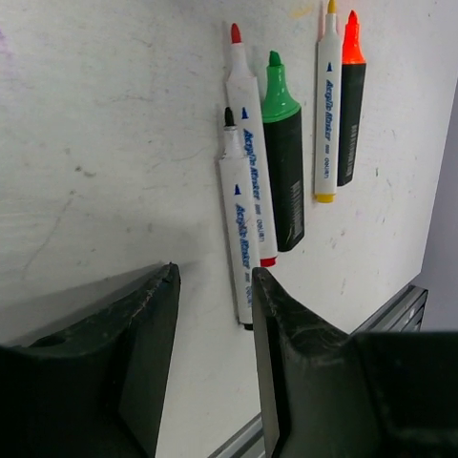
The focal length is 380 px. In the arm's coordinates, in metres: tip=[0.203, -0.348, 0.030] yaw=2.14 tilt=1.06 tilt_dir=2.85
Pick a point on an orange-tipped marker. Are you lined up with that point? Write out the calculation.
Orange-tipped marker: pixel (353, 61)
Spot straight below the gripper: (185, 266)
Offset right in the image ≈ 0.119 m
Offset up in the image ≈ 0.094 m
Image right, in the arm's axes = (cos(yaw), sin(yaw)) = (cos(2.14), sin(2.14)) = (-0.539, 0.842)
Image up, in the arm's axes = (-sin(yaw), cos(yaw)) = (-0.842, -0.539)
Move = offset right × image right + offset up × image up = 0.119 × (-0.539, 0.842) + 0.094 × (-0.842, -0.539) = (-0.143, 0.050) m
New position = tip + move = (0.203, -0.348) + (-0.143, 0.050) = (0.060, -0.298) m
Length of the move = √((-0.143)² + 0.050²) = 0.151 m
Lined up (within 0.02 m)? 0.151 ≥ 0.02, so no
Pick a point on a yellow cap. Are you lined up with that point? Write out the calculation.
Yellow cap: pixel (322, 197)
Spot straight below the gripper: (185, 266)
Offset right in the image ≈ 0.111 m
Offset up in the image ≈ 0.014 m
Image right, in the arm's axes = (cos(yaw), sin(yaw)) = (cos(2.14), sin(2.14)) = (-0.539, 0.842)
Image up, in the arm's axes = (-sin(yaw), cos(yaw)) = (-0.842, -0.539)
Move = offset right × image right + offset up × image up = 0.111 × (-0.539, 0.842) + 0.014 × (-0.842, -0.539) = (-0.072, 0.086) m
New position = tip + move = (0.203, -0.348) + (-0.072, 0.086) = (0.131, -0.262) m
Length of the move = √((-0.072)² + 0.086²) = 0.112 m
Lined up (within 0.02 m)? 0.112 ≥ 0.02, so no
